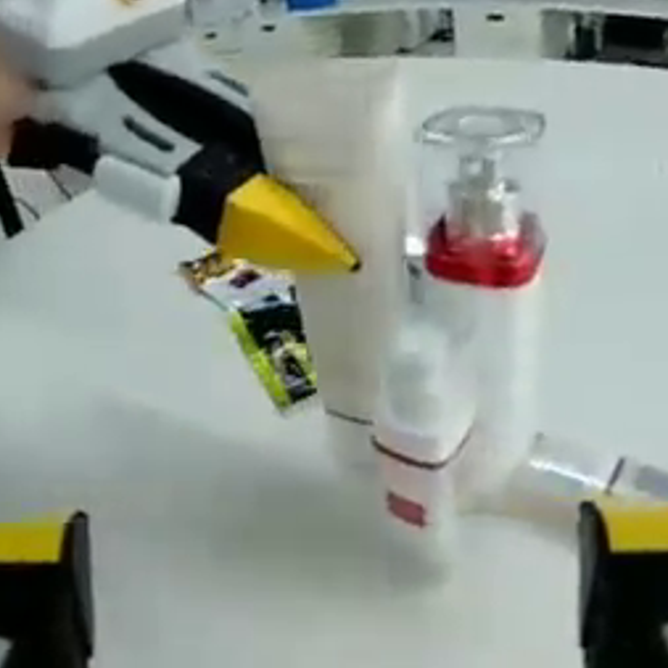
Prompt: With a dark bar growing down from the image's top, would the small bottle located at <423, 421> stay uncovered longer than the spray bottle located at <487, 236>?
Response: yes

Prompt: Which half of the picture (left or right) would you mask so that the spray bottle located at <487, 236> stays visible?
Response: left

